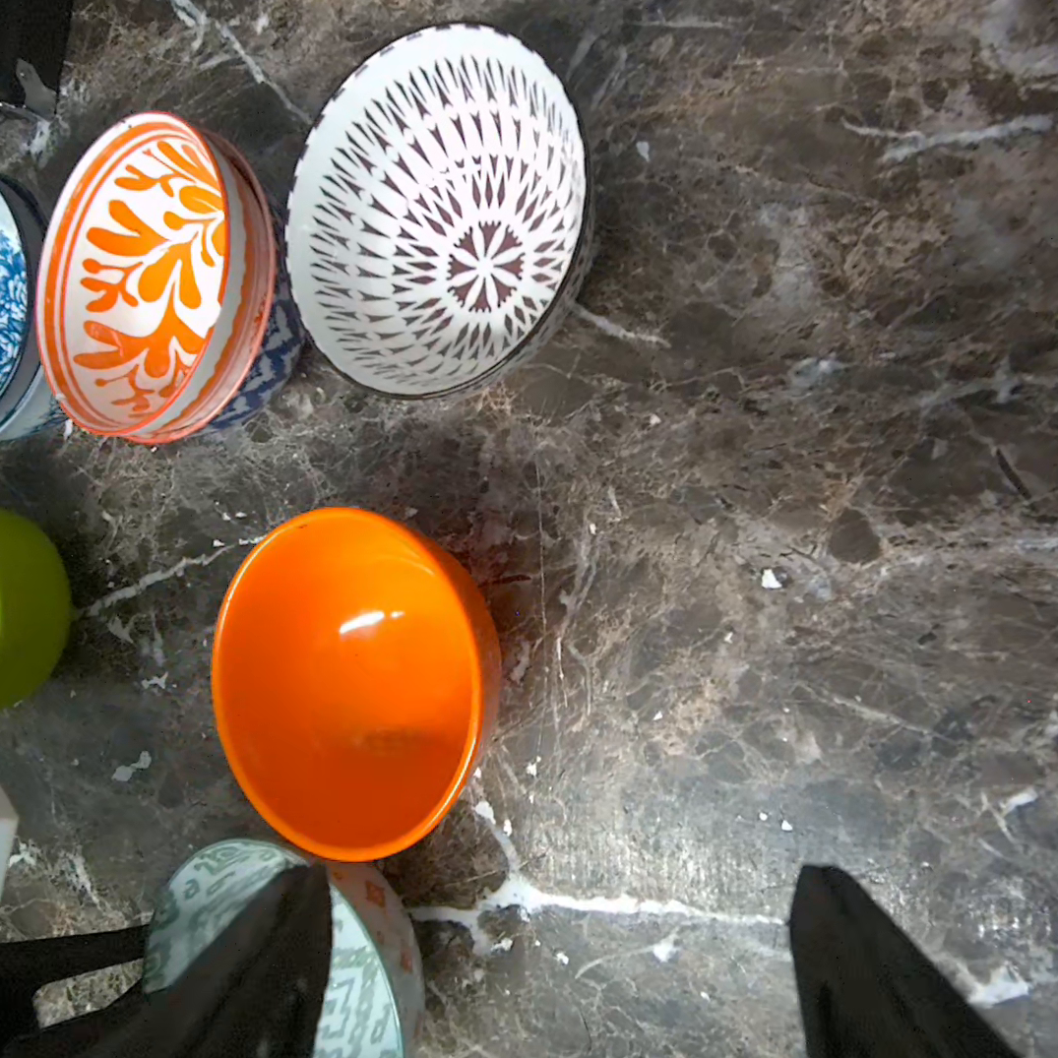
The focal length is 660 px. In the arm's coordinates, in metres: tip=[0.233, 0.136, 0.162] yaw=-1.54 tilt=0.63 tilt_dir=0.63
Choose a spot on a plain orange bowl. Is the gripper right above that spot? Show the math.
Plain orange bowl: pixel (354, 639)
Going straight down, the gripper lands at: (721, 686)
Offset right in the picture ≈ -0.144 m
Offset up in the picture ≈ 0.010 m
Picture right, in the arm's axes = (cos(yaw), sin(yaw)) = (cos(-1.54), sin(-1.54)) = (0.031, -1.000)
Picture up, in the arm's axes = (-sin(yaw), cos(yaw)) = (1.000, 0.031)
Move = offset right × picture right + offset up × picture up = -0.144 × (0.031, -1.000) + 0.010 × (1.000, 0.031) = (0.006, 0.144) m
New position = tip + move = (0.233, 0.136) + (0.006, 0.144) = (0.239, 0.280) m
Distance to move = √(0.006² + 0.144²) = 0.144 m
Lined up (within 0.02 m)? 0.144 ≥ 0.02, so no
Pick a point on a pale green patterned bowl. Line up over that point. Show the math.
Pale green patterned bowl: pixel (374, 992)
Going straight down, the gripper lands at: (721, 686)
Offset right in the picture ≈ -0.113 m
Offset up in the picture ≈ -0.101 m
Picture right, in the arm's axes = (cos(yaw), sin(yaw)) = (cos(-1.54), sin(-1.54)) = (0.031, -1.000)
Picture up, in the arm's axes = (-sin(yaw), cos(yaw)) = (1.000, 0.031)
Move = offset right × picture right + offset up × picture up = -0.113 × (0.031, -1.000) + (-0.101) × (1.000, 0.031) = (-0.105, 0.110) m
New position = tip + move = (0.233, 0.136) + (-0.105, 0.110) = (0.128, 0.246) m
Distance to move = √((-0.105)² + 0.110²) = 0.152 m
Lined up before moving (within 0.02 m)? 0.152 ≥ 0.02, so no
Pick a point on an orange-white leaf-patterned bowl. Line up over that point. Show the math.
Orange-white leaf-patterned bowl: pixel (144, 307)
Going straight down, the gripper lands at: (721, 686)
Offset right in the picture ≈ -0.245 m
Offset up in the picture ≈ 0.145 m
Picture right, in the arm's axes = (cos(yaw), sin(yaw)) = (cos(-1.54), sin(-1.54)) = (0.031, -1.000)
Picture up, in the arm's axes = (-sin(yaw), cos(yaw)) = (1.000, 0.031)
Move = offset right × picture right + offset up × picture up = -0.245 × (0.031, -1.000) + 0.145 × (1.000, 0.031) = (0.137, 0.249) m
New position = tip + move = (0.233, 0.136) + (0.137, 0.249) = (0.370, 0.385) m
Distance to move = √(0.137² + 0.249²) = 0.284 m
Lined up before moving (within 0.02 m)? 0.284 ≥ 0.02, so no
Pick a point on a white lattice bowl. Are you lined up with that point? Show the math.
White lattice bowl: pixel (439, 233)
Going straight down, the gripper lands at: (721, 686)
Offset right in the picture ≈ -0.106 m
Offset up in the picture ≈ 0.162 m
Picture right, in the arm's axes = (cos(yaw), sin(yaw)) = (cos(-1.54), sin(-1.54)) = (0.031, -1.000)
Picture up, in the arm's axes = (-sin(yaw), cos(yaw)) = (1.000, 0.031)
Move = offset right × picture right + offset up × picture up = -0.106 × (0.031, -1.000) + 0.162 × (1.000, 0.031) = (0.159, 0.111) m
New position = tip + move = (0.233, 0.136) + (0.159, 0.111) = (0.392, 0.247) m
Distance to move = √(0.159² + 0.111²) = 0.194 m
Lined up (within 0.02 m)? 0.194 ≥ 0.02, so no
